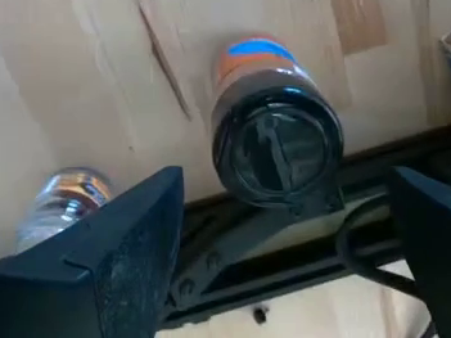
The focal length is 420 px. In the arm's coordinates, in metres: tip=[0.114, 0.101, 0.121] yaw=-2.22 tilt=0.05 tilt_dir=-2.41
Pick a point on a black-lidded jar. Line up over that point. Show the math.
Black-lidded jar: at (276, 129)
Where the gripper would land: (276, 134)
Gap right in the image ≈ 0.000 m
Gap up in the image ≈ 0.001 m
Image right, in the arm's axes = (cos(yaw), sin(yaw)) = (cos(-2.22), sin(-2.22)) = (-0.605, -0.797)
Image up, in the arm's axes = (-sin(yaw), cos(yaw)) = (0.797, -0.605)
Move = gap right * image right + gap up * image up = 0.000 * (-0.605, -0.797) + 0.001 * (0.797, -0.605) = (0.001, -0.001) m
Target = tip + move = (0.114, 0.101) + (0.001, -0.001) = (0.115, 0.100) m
Distance to move = sqrt(0.001^2 + (-0.001)^2) = 0.001 m
Lined up before the move (within 0.02 m)? 0.001 < 0.02, so yes
